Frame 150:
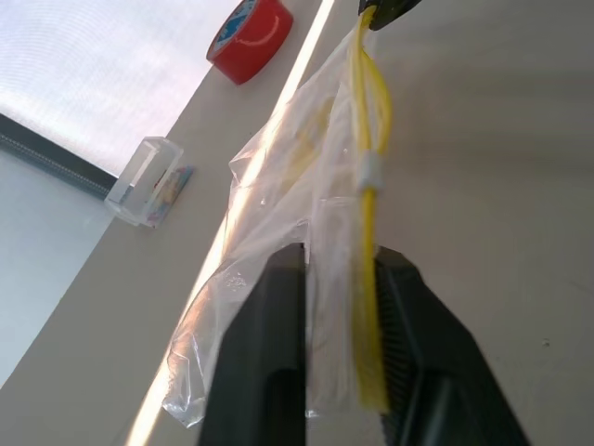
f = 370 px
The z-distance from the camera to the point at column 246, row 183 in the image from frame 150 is 0.288 m.
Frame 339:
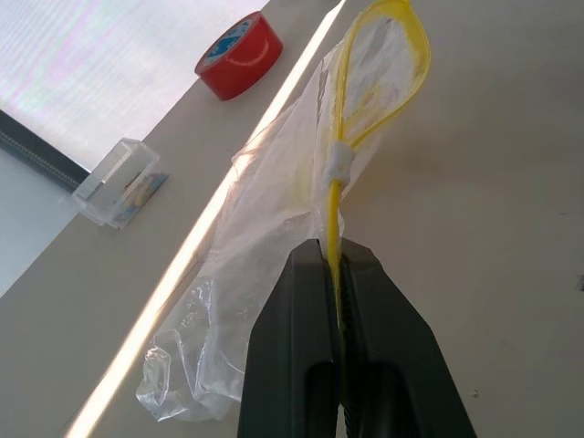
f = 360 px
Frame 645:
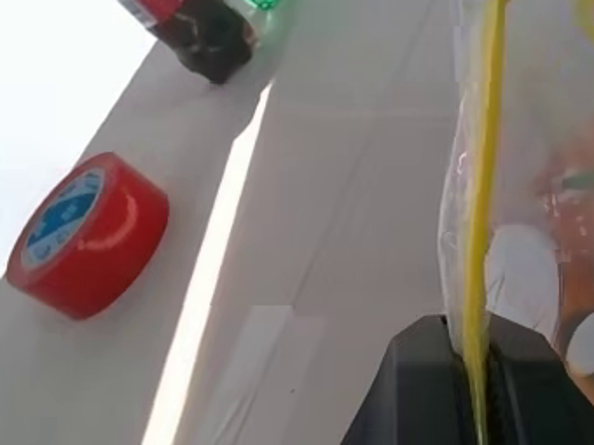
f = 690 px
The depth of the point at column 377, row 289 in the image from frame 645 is 0.301 m.
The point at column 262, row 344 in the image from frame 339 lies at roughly 0.065 m from the camera.
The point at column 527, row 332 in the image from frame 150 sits 0.109 m from the camera.
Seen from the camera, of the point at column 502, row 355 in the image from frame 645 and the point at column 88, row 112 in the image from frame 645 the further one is the point at column 88, row 112 in the image from frame 645.
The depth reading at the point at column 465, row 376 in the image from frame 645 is 0.074 m.
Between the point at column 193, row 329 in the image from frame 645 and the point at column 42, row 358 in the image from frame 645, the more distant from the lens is the point at column 42, row 358 in the image from frame 645.
